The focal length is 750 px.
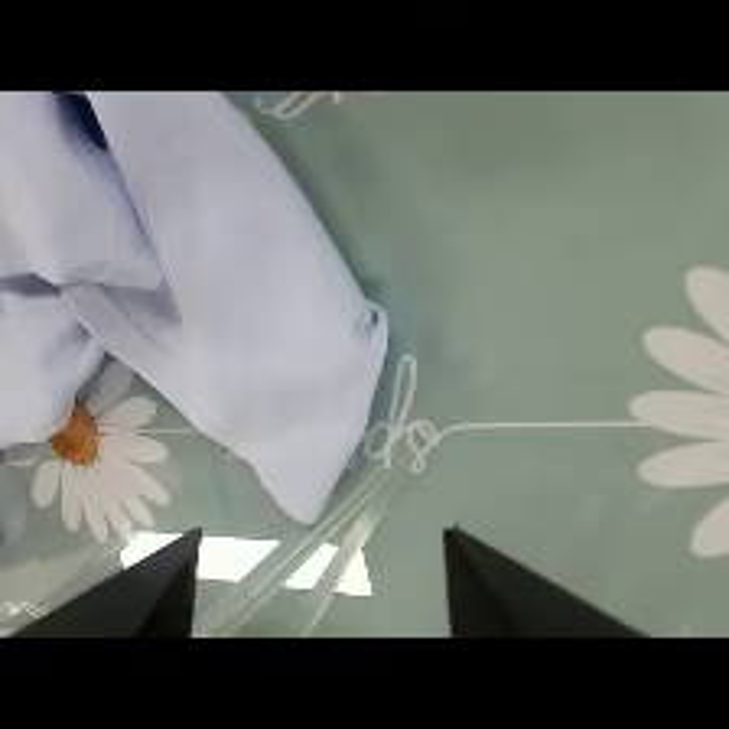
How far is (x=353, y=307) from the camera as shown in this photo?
9.87 inches

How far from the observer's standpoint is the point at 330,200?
0.820ft

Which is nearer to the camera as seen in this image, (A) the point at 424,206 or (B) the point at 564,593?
(B) the point at 564,593

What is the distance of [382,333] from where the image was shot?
251mm

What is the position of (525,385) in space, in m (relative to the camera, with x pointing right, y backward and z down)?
(0.067, -0.240, -0.007)

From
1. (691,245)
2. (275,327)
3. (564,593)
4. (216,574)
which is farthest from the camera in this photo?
(216,574)

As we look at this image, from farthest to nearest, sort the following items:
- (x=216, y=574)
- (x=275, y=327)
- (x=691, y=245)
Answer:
(x=216, y=574) > (x=275, y=327) > (x=691, y=245)

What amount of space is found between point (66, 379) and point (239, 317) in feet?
0.333

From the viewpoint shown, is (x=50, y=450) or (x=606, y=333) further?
(x=50, y=450)

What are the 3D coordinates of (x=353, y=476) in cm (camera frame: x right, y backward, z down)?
(1.4, -28.9, 2.7)

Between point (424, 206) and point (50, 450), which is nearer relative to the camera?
point (424, 206)

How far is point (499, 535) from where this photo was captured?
0.265 metres

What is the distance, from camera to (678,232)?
203 mm

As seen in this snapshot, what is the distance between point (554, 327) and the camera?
229mm

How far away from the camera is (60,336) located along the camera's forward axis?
0.318 m

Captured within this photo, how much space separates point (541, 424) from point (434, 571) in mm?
76

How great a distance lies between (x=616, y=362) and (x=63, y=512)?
0.287 meters

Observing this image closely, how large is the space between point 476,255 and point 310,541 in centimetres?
14.1

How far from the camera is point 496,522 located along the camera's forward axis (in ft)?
0.867

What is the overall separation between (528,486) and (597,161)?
0.347 ft

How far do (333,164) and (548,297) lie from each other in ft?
0.268

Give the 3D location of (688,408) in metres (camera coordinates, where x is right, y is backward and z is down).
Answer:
(0.109, -0.218, 0.001)

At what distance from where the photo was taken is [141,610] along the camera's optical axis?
145mm
